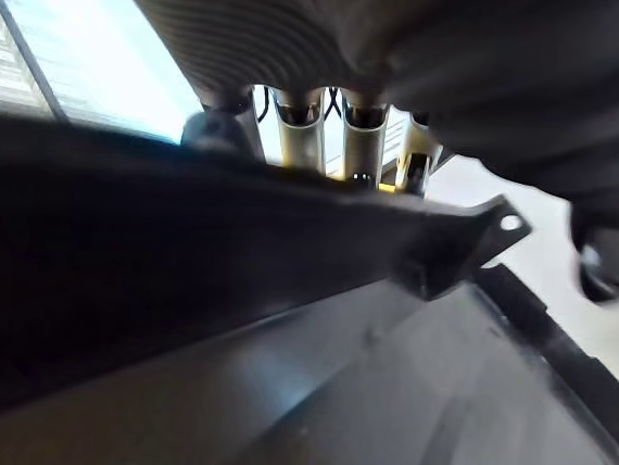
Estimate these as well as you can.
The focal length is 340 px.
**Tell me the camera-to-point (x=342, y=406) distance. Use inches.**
4.5 in

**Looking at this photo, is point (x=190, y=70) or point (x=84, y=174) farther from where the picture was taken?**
point (x=190, y=70)

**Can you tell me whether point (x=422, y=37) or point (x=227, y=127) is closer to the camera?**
point (x=422, y=37)

